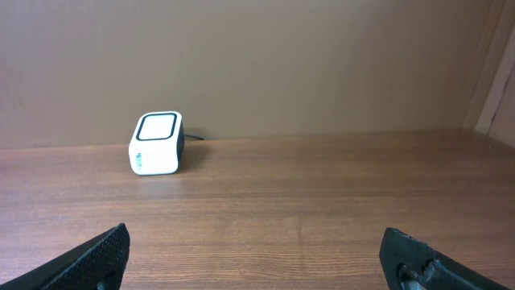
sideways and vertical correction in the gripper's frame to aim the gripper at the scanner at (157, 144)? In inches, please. Left by 7.2 in, down by 5.1 in.
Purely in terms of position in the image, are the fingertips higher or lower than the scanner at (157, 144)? Lower.
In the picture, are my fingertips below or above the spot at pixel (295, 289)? Above.
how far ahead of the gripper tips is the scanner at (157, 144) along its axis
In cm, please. 36.3 cm.
